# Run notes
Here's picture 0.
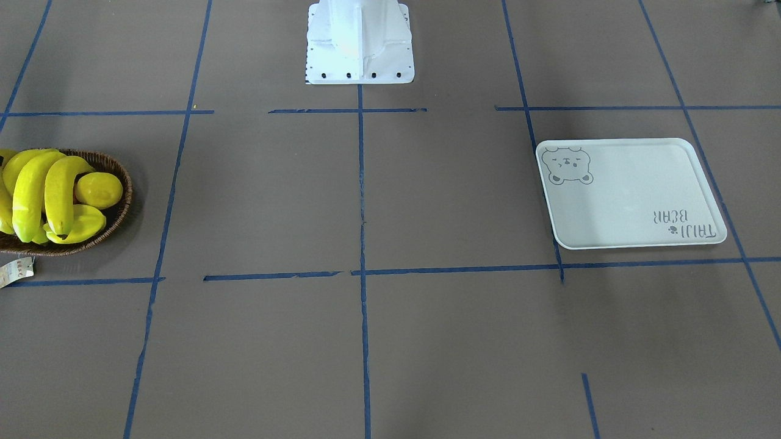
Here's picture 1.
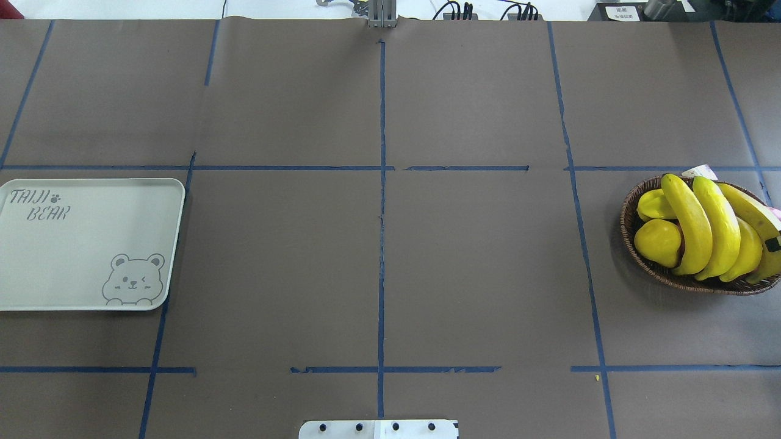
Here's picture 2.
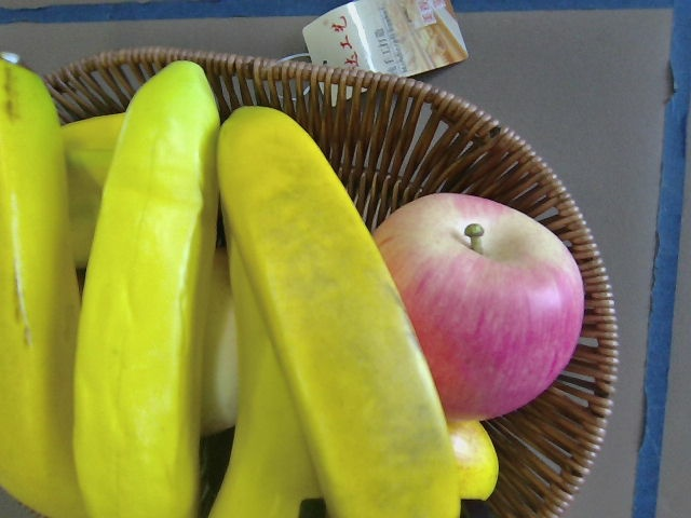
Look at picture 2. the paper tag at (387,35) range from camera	23.7 cm
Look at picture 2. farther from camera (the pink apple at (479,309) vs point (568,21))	point (568,21)
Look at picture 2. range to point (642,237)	22.7 cm
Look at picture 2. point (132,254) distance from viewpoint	15.1 cm
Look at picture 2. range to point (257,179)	15.1 cm
